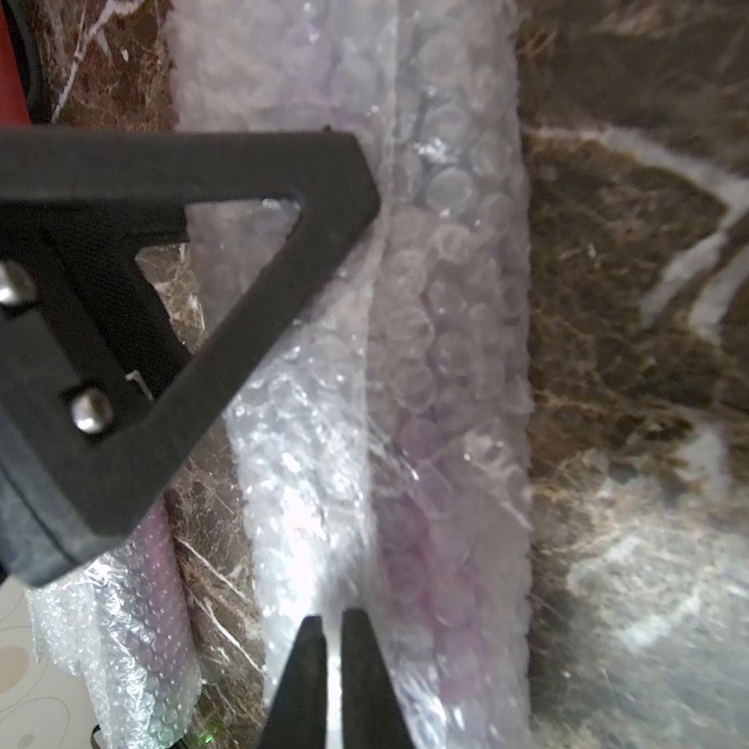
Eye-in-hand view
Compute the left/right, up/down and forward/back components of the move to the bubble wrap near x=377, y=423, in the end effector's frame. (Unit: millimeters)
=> 8 mm to the right, 44 mm up and 11 mm forward.
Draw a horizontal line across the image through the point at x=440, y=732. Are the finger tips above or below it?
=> Above.
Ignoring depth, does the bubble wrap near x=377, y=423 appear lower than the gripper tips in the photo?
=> No.
